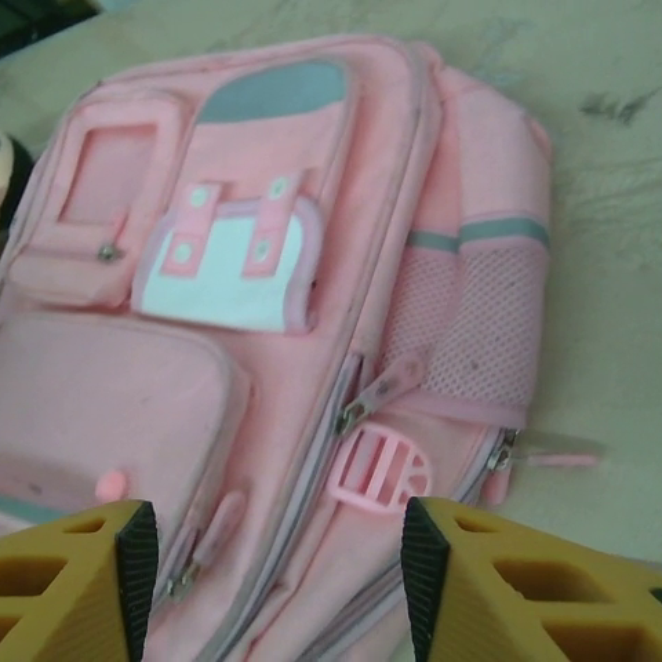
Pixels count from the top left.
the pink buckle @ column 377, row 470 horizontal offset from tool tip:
37 millimeters to the right
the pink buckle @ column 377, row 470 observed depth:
212 millimeters
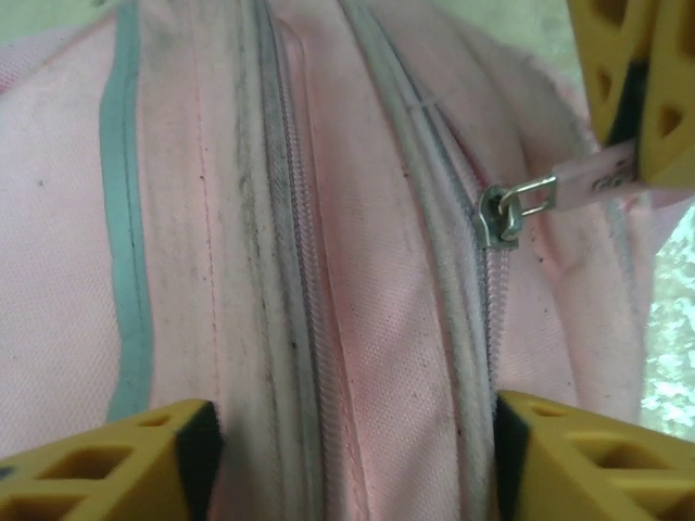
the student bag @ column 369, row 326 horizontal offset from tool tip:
5 millimeters to the right
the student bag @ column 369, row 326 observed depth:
90 millimeters
